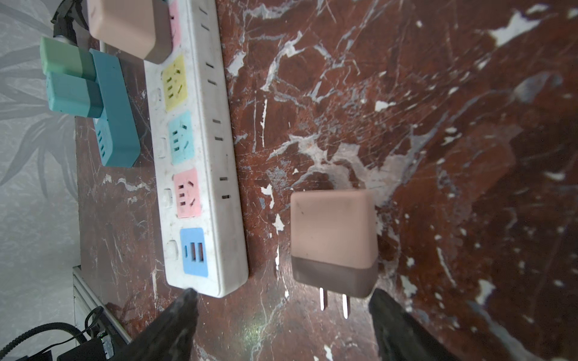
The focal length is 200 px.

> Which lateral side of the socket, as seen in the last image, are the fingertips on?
Right.
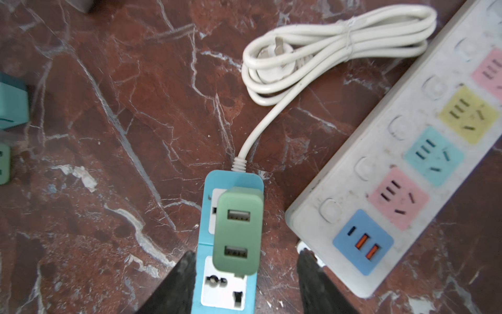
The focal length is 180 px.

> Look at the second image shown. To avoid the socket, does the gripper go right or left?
Left.
